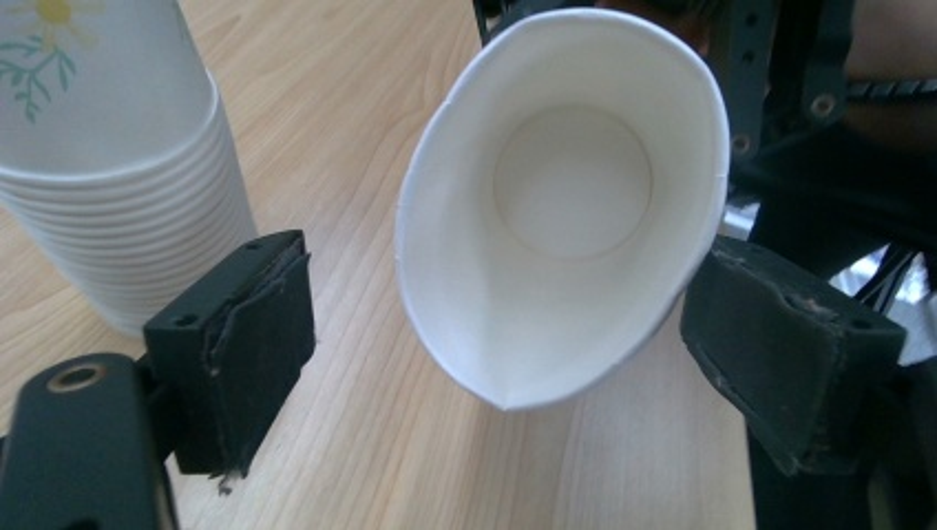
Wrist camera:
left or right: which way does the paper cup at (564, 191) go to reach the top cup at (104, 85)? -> left
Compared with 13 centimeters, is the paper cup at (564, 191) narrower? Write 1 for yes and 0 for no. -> 1
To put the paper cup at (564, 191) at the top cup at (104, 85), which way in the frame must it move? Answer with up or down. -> up
